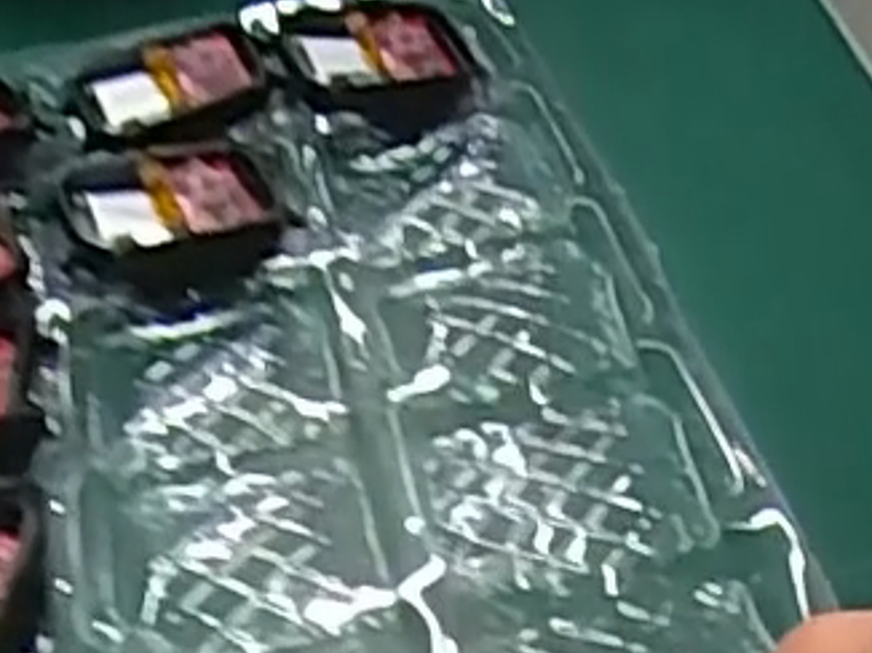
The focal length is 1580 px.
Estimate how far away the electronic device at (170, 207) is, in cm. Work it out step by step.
Opposite edges: (69, 238), (277, 201)
Physical size ≈ 4.5 cm
Apparent size = √((277 − 69)² + (238 − 201)²) = 211 px
Depth = focal length × physical size ÷ apparent size = 1580 × 4.5 ÷ 211 = 33.7 cm
